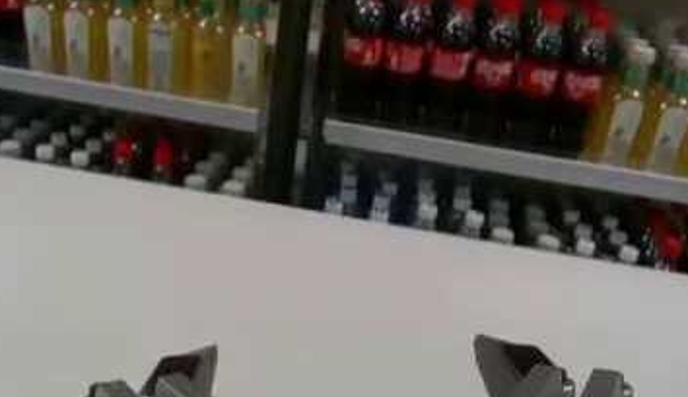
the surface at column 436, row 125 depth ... 106.9 cm
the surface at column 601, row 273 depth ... 55.4 cm
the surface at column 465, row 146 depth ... 103.4 cm
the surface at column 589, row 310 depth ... 49.7 cm
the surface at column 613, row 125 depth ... 102.6 cm
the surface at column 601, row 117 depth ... 104.0 cm
